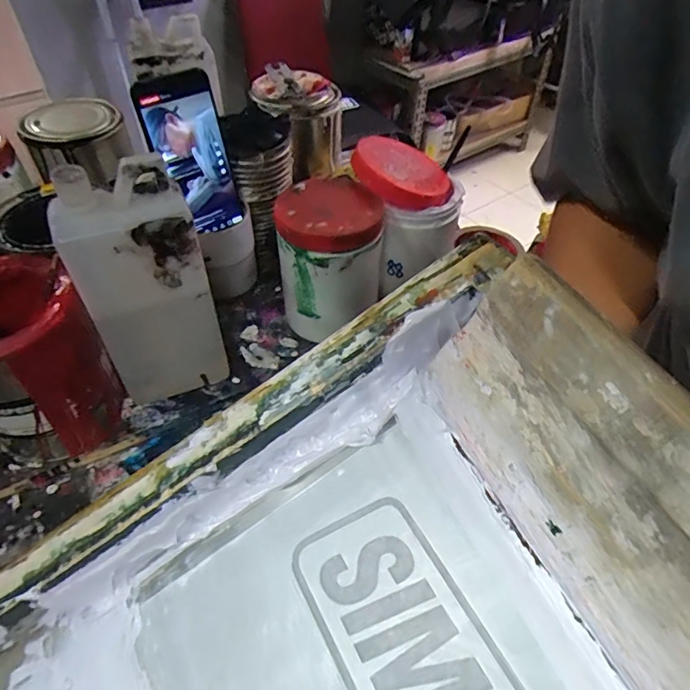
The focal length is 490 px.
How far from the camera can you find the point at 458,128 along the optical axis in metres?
2.309

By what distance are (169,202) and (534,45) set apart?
7.691 feet

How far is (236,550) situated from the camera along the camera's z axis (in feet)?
0.951

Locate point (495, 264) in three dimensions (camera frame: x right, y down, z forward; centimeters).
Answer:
(8.8, -4.7, 28.8)

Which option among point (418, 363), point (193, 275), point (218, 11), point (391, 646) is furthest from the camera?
point (218, 11)

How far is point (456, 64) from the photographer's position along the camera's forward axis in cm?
200.2

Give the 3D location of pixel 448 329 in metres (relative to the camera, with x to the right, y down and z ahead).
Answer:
(0.062, -0.009, 0.298)

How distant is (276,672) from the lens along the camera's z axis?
0.823ft

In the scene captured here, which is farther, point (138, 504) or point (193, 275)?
point (193, 275)

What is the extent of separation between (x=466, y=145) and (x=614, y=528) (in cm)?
248.9

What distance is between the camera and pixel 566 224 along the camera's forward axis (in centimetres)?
36.4

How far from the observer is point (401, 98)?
75.08 inches

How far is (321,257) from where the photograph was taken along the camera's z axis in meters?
0.437

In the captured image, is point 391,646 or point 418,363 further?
point 418,363

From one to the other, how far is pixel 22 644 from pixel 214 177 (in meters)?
0.424

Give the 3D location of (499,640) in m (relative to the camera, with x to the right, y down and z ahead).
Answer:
(0.072, 0.138, 0.230)

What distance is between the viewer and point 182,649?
10.65 inches

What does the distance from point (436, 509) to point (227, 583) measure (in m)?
0.127

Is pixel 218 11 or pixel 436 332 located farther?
pixel 218 11

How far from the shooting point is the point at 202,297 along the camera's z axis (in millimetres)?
413

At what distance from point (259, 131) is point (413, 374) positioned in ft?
1.272

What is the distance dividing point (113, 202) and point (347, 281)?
0.208 metres

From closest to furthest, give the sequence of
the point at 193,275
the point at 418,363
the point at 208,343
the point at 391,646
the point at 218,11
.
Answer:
the point at 391,646, the point at 418,363, the point at 193,275, the point at 208,343, the point at 218,11
